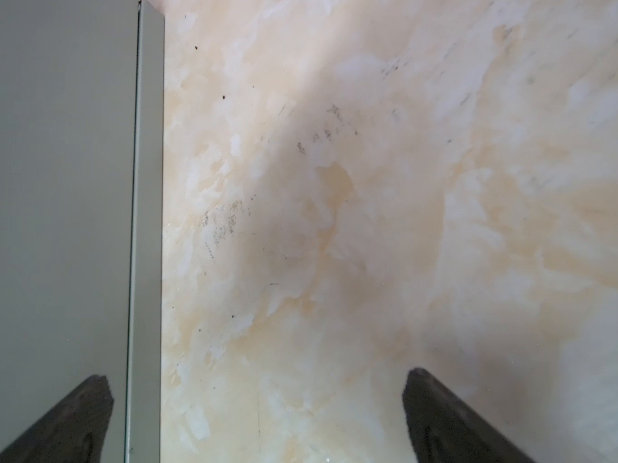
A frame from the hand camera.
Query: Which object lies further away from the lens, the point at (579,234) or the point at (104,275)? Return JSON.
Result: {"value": "point at (104,275)"}
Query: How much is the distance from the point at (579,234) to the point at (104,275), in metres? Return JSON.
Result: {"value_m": 0.198}
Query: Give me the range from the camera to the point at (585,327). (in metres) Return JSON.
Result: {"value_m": 0.106}
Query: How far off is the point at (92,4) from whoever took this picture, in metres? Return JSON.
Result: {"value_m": 0.163}
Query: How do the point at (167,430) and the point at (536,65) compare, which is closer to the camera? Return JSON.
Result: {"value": "point at (536,65)"}
